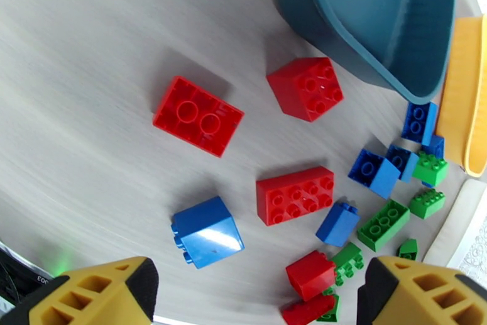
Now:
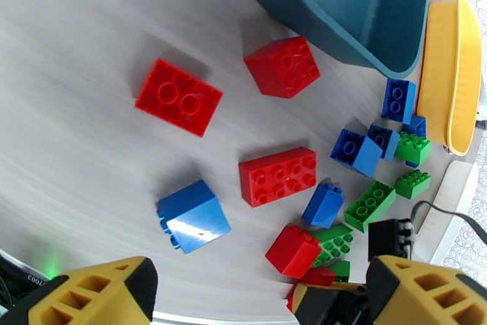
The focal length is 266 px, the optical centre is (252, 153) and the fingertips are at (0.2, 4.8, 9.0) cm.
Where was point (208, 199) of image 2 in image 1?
[224, 218]
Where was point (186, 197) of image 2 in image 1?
[202, 212]
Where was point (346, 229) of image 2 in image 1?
[359, 247]
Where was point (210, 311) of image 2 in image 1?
[219, 320]
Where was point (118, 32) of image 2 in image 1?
[137, 44]
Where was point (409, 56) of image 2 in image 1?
[432, 80]
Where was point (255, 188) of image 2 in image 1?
[271, 208]
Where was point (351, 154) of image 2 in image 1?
[369, 176]
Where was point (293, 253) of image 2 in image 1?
[306, 269]
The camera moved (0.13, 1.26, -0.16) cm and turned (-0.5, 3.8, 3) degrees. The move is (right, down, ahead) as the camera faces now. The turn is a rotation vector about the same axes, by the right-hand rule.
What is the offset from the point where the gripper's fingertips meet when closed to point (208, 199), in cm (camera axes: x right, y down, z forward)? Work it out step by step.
Match in image 1: (224, 218)
Lens distortion: small
Without the rotation = (224, 218) rotated by (0.5, -3.8, -3) degrees = (210, 218)
Parallax in y = 218 - 199 = 19 px
Pixels from centre = 218 - 153 = 65 px
Depth = (focal length * move down - pixels from centre * move ahead) / parallax = (266 * 1.26 - 65 * (-0.16)) / 19 = (335.16 - (-10.4)) / 19 = 345.56 / 19 = 18.2 cm
Right of the camera = (x - centre x) * depth / focal length = (208 - 252) * 18.2 / 266 = -3.0 cm
Down from the camera = (y - centre y) * depth / focal length = (199 - 153) * 18.2 / 266 = 3.1 cm
From the fingertips = (right, down, depth) - fingertips = (-3.0, 3.1, 18.2) - (0.2, 4.8, 9.0) = (-3.2, -1.7, 9.2) cm
Is that point where the fingertips would close? no
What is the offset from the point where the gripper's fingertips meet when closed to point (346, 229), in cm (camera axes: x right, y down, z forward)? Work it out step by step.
Match in image 1: (359, 247)
Lens distortion: small
Without the rotation = (359, 247) rotated by (0.5, -3.8, -3) degrees = (343, 237)
Parallax in y = 237 - 229 = 8 px, too small to triangulate
Depth by eye ~ 29.0 cm
Right of the camera ~ 11.2 cm
Down from the camera ~ 9.0 cm
From the fingertips = (right, down, depth) - fingertips = (11.2, 9.0, 29.0) - (0.2, 4.8, 9.0) = (11.0, 4.2, 20.0) cm
Is that point where the fingertips would close? no
